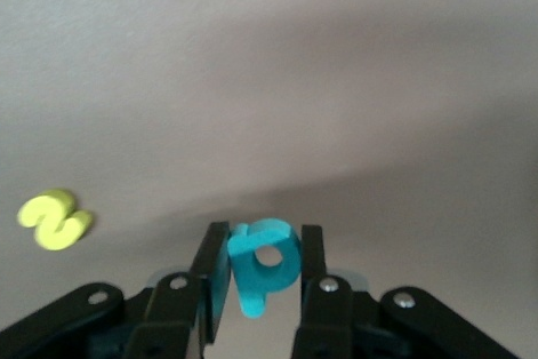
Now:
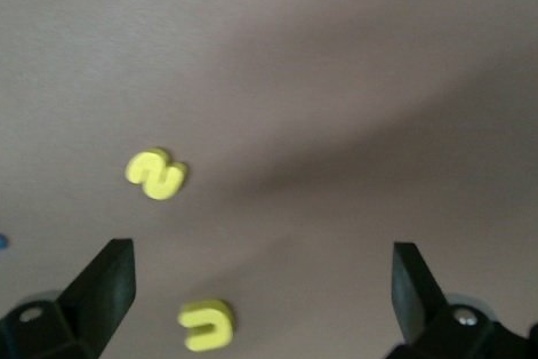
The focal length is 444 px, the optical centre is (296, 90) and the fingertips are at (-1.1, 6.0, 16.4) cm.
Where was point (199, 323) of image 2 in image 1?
out of view
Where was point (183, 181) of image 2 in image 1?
[82, 233]
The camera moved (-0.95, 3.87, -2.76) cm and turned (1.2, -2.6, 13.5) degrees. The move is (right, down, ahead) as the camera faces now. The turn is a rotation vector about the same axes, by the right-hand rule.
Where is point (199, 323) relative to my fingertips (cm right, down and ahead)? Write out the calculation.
In image 1: out of view, so can't triangulate
Depth by eye ≈ 22.4 cm
Right of the camera = (x - centre x) × depth / focal length = (199 - 296) × 22.4 / 444 = -4.9 cm
Down from the camera = (y - centre y) × depth / focal length = (323 - 90) × 22.4 / 444 = 11.8 cm
From the fingertips = (right, down, depth) - fingertips = (-4.9, 11.8, 22.4) - (-1.1, 6.0, 16.4) = (-3.8, 5.8, 6.0) cm
Between the fingers? no
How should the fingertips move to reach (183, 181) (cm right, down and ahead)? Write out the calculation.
In image 1: (82, 233)
Lens distortion: small
Without the rotation = (82, 233) rotated by (-1.2, 2.6, -13.5) degrees = (144, 284)
Parallax in y = 284 - 181 = 103 px
Pixels from centre = 284 - 90 = 194 px
Depth = (focal length × move down - pixels from centre × move ahead) / parallax = (444 × 3.87 - 194 × (-2.76)) / 103 = (1718.28 - (-535.44)) / 103 = 2253.72 / 103 = 21.9 cm
Right of the camera = (x - centre x) × depth / focal length = (183 - 296) × 21.9 / 444 = -5.6 cm
Down from the camera = (y - centre y) × depth / focal length = (181 - 90) × 21.9 / 444 = 4.5 cm
From the fingertips = (right, down, depth) - fingertips = (-5.6, 4.5, 21.9) - (-1.1, 6.0, 16.4) = (-4.5, -1.5, 5.5) cm
Between the fingers? no
